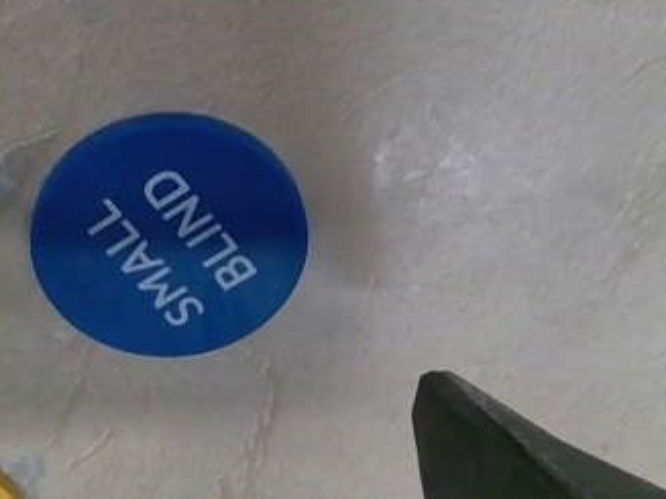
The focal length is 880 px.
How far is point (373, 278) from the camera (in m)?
0.166
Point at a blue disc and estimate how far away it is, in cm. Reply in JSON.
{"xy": [168, 235], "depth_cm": 15.4}
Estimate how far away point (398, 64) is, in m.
0.144
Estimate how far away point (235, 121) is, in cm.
14.7
